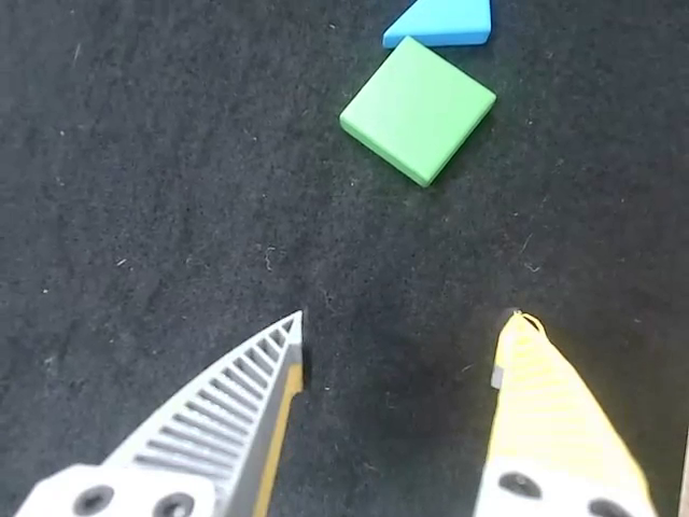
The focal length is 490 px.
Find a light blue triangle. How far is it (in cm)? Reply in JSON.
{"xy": [440, 25], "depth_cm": 16.1}
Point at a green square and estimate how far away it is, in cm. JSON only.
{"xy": [419, 109], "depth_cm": 15.4}
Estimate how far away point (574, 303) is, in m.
0.15
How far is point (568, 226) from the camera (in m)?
0.15
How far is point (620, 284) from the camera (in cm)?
14.7
